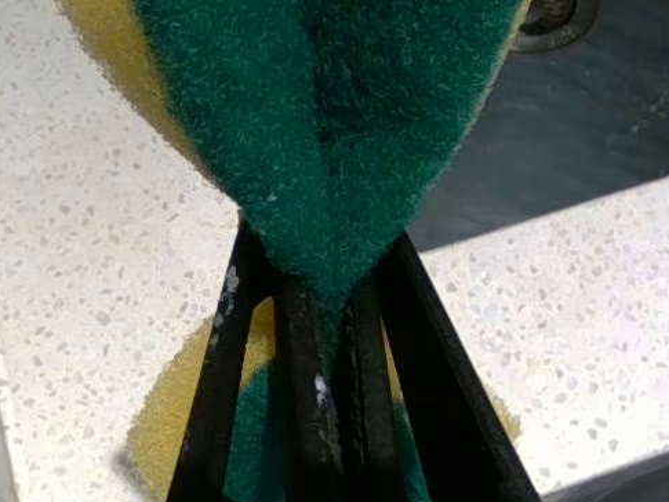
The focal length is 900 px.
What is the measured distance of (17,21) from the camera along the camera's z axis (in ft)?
1.34

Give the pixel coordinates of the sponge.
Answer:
(322, 48)

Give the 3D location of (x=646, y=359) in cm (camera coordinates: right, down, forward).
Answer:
(11.1, 3.9, 33.7)

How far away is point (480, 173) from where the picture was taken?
0.65 metres

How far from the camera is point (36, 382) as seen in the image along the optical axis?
325 millimetres

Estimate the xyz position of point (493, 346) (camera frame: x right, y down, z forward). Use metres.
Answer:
(0.057, 0.035, 0.335)

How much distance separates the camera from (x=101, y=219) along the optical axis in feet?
1.18

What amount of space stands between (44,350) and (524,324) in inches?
7.09

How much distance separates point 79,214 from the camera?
0.36m

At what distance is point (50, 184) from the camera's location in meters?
0.37

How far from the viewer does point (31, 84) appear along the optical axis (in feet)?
1.28

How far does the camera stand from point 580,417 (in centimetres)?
32.4
